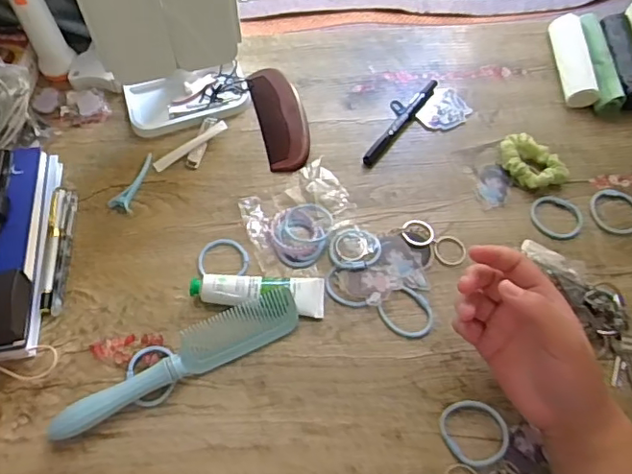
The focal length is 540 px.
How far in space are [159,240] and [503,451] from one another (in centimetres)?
35.3

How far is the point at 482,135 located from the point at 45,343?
19.33 inches

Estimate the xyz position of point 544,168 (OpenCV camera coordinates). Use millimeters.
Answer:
(237, -76, 580)

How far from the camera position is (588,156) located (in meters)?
0.596

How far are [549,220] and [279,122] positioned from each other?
29.7cm

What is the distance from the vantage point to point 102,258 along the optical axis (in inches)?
20.90

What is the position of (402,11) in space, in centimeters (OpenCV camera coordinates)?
(15.3, -40.6, 93.9)

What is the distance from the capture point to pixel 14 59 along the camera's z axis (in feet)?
1.985

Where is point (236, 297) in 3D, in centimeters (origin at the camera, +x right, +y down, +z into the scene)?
(-7.2, 5.1, 49.1)

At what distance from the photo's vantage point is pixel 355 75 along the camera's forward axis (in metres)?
0.645

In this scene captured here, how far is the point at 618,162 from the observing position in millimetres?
590

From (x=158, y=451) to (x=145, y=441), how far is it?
0.013 metres

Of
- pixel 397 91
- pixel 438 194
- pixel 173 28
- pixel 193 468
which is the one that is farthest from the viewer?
pixel 397 91

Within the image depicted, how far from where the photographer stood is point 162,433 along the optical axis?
1.511ft

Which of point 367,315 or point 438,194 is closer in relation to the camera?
point 367,315

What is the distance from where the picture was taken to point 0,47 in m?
0.598

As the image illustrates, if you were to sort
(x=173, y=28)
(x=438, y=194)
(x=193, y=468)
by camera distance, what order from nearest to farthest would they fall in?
(x=193, y=468)
(x=173, y=28)
(x=438, y=194)

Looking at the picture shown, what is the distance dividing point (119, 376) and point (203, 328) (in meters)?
0.084

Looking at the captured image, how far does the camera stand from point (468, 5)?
3.235 feet

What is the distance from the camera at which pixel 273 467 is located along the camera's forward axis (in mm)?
453

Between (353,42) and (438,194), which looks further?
(353,42)

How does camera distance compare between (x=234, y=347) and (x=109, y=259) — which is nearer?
(x=234, y=347)

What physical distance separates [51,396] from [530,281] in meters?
0.404
